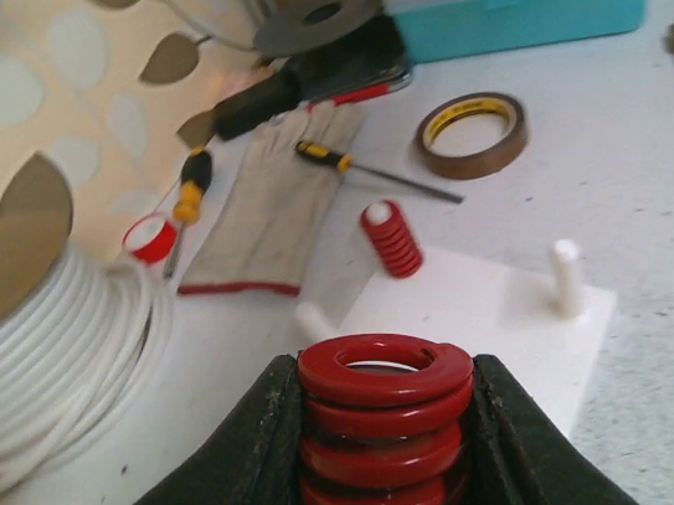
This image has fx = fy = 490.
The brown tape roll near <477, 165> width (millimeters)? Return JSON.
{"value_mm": 93}
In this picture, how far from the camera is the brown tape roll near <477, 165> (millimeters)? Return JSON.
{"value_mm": 398}
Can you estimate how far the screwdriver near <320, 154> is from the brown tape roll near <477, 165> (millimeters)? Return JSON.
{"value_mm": 148}
